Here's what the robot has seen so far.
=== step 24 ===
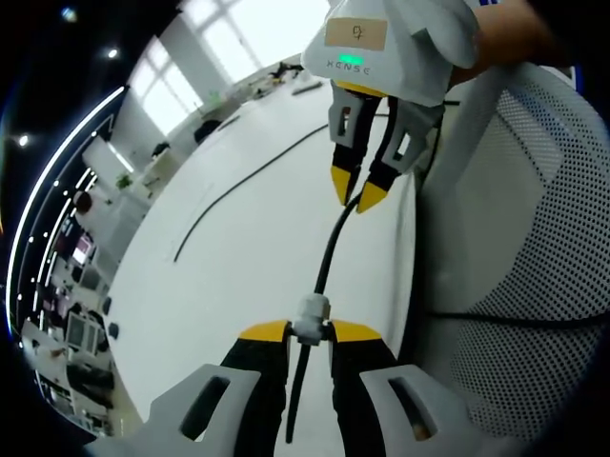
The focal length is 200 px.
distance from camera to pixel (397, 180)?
Looks like 11.6 in.
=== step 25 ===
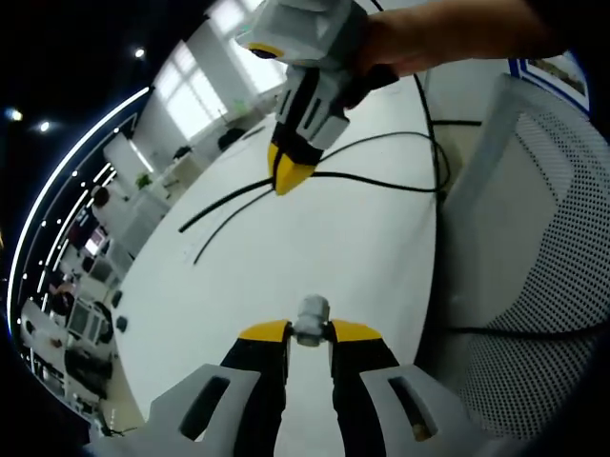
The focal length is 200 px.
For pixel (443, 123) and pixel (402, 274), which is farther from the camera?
Pixel (443, 123) sits farther back.
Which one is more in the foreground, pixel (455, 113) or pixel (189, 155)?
Looks like pixel (455, 113).
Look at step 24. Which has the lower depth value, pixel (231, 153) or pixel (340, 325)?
Pixel (340, 325), it seems.
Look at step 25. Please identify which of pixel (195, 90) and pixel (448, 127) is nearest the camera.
It's pixel (448, 127).
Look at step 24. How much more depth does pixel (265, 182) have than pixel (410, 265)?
Looks like 8.9 in.
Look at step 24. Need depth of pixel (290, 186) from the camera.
15.6 in or so.
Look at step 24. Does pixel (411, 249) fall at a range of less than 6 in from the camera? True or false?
False.
